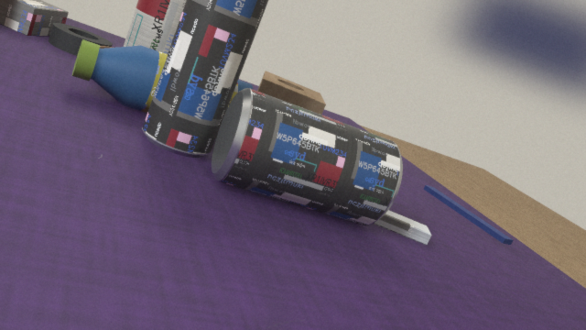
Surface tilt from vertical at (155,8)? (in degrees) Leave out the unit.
0

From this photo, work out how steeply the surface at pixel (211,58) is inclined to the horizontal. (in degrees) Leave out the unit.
90

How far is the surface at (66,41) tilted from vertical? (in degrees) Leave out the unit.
0

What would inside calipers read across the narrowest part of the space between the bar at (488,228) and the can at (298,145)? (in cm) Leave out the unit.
19.0

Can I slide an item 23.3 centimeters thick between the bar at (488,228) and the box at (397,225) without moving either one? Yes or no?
No

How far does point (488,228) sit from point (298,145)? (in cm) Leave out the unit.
29.0

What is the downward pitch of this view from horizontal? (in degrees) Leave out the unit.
14

